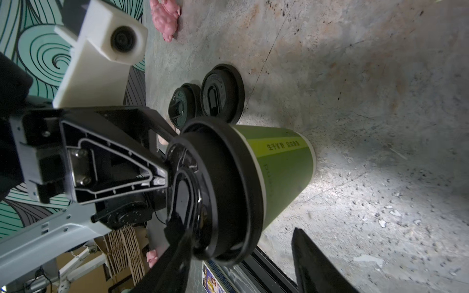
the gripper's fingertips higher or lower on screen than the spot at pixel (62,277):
higher
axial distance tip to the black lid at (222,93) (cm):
16.5
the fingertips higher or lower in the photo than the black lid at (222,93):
lower
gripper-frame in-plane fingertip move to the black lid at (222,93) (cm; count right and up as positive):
(-2.2, 4.5)
